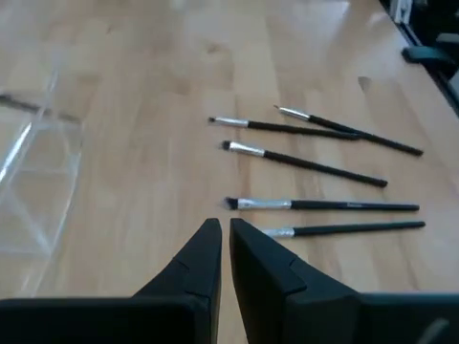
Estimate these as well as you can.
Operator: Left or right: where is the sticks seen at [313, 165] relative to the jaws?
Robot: right
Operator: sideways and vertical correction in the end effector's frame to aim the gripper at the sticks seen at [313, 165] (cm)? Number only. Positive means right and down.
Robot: 9.5, 2.9
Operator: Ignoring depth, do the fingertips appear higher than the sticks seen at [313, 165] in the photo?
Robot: no
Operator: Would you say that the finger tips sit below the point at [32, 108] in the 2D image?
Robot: yes
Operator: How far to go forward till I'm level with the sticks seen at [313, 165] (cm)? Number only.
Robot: 16.1
